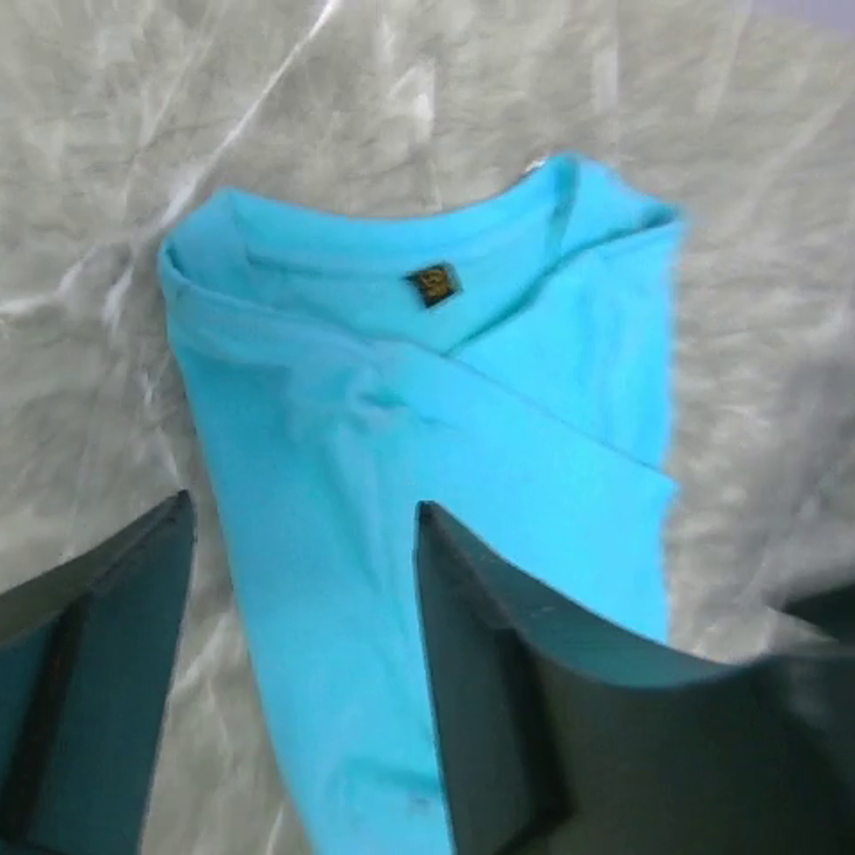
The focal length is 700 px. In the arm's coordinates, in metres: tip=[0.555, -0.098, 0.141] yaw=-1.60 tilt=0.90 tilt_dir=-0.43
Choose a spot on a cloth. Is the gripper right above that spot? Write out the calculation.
Cloth: at (469, 357)
Going straight down, the gripper lands at: (175, 456)
Gap right in the image ≈ 0.125 m
Gap up in the image ≈ 0.039 m
Image right, in the arm's axes = (cos(yaw), sin(yaw)) = (cos(-1.60), sin(-1.60)) = (-0.029, -1.000)
Image up, in the arm's axes = (-sin(yaw), cos(yaw)) = (1.000, -0.029)
Move = gap right * image right + gap up * image up = 0.125 * (-0.029, -1.000) + 0.039 * (1.000, -0.029) = (0.035, -0.126) m
Goal = tip + move = (0.555, -0.098) + (0.035, -0.126) = (0.590, -0.224) m
Length of the move = sqrt(0.035^2 + (-0.126)^2) = 0.131 m
Lined up (within 0.02 m)? 0.131 >= 0.02, so no
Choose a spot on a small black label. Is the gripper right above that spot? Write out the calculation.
Small black label: at (437, 284)
Going straight down, the gripper lands at: (175, 456)
Gap right in the image ≈ 0.104 m
Gap up in the image ≈ 0.067 m
Image right, in the arm's axes = (cos(yaw), sin(yaw)) = (cos(-1.60), sin(-1.60)) = (-0.029, -1.000)
Image up, in the arm's axes = (-sin(yaw), cos(yaw)) = (1.000, -0.029)
Move = gap right * image right + gap up * image up = 0.104 * (-0.029, -1.000) + 0.067 * (1.000, -0.029) = (0.064, -0.106) m
Goal = tip + move = (0.555, -0.098) + (0.064, -0.106) = (0.619, -0.204) m
Length of the move = sqrt(0.064^2 + (-0.106)^2) = 0.124 m
Lined up (within 0.02 m)? 0.124 >= 0.02, so no
